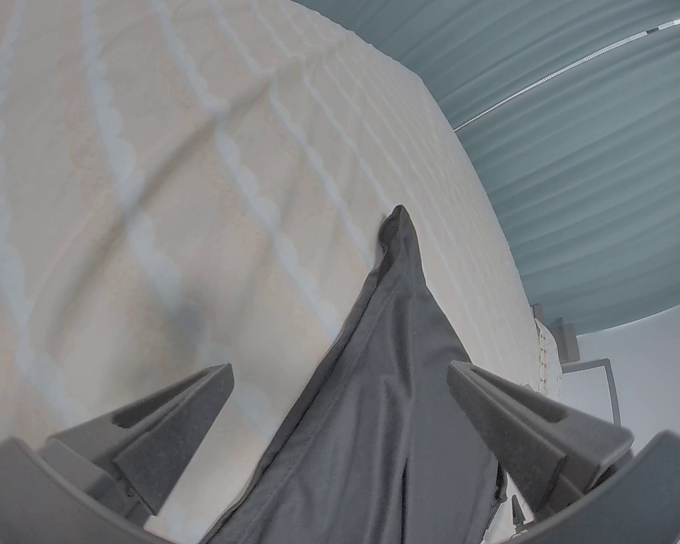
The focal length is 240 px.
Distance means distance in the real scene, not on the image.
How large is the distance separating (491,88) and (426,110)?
0.729m

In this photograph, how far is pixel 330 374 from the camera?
15.2 centimetres

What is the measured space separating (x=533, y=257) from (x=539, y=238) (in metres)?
0.129

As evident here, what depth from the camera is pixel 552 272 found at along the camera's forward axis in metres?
1.202

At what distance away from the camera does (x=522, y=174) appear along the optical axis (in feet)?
3.426

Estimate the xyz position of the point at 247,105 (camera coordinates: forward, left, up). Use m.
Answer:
(0.158, 0.077, 0.136)

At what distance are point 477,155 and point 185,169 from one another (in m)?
1.466

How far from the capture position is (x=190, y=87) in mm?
125

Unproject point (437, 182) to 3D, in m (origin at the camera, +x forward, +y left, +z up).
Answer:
(0.433, -0.198, 0.177)

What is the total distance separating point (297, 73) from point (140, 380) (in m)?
0.315

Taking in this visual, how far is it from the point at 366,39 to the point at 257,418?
1780mm

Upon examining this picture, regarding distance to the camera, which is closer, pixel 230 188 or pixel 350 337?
pixel 230 188

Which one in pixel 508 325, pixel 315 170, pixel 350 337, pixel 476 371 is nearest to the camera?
pixel 476 371

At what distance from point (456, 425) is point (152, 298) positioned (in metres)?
0.322

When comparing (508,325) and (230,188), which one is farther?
(508,325)

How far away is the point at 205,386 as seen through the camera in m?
0.075

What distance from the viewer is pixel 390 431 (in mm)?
172

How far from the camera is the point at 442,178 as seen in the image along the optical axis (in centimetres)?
46.5

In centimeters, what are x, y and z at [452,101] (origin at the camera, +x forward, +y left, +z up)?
(103.5, -63.1, 93.8)

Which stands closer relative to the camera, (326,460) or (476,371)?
(476,371)

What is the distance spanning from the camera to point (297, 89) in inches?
8.24

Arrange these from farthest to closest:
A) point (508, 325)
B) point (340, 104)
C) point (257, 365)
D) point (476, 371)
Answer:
point (508, 325) > point (340, 104) > point (257, 365) > point (476, 371)

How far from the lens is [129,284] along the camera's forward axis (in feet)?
0.293
